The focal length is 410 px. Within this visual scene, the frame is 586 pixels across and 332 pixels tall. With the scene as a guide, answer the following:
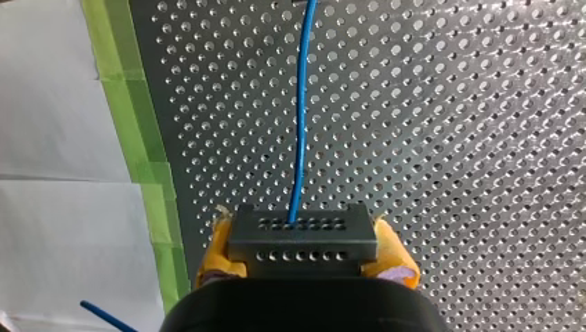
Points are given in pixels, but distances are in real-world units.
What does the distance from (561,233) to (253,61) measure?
0.37 meters

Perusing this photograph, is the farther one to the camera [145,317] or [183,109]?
[145,317]

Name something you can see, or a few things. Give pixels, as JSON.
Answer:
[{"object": "black connector", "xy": [301, 245]}, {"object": "blue cable", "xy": [300, 104]}]

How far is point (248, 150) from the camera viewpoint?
17.84 inches

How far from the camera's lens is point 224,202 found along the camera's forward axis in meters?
0.48

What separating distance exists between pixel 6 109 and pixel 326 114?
0.37 meters

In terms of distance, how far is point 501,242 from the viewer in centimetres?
45.7

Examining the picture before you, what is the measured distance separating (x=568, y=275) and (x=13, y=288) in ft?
2.44

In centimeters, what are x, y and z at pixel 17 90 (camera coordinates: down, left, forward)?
(-9.7, 31.0, 46.6)

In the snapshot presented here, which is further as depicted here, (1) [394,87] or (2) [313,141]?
(2) [313,141]

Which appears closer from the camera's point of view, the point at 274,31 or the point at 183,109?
the point at 274,31

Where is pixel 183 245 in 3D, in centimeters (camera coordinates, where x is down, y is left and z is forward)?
(8.4, 13.9, 51.8)

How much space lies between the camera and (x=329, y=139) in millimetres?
436

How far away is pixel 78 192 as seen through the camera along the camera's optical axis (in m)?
0.51

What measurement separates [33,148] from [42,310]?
0.932ft

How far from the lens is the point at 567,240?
0.45 metres

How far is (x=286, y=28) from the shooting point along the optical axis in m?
0.40

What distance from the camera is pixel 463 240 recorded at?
466 millimetres
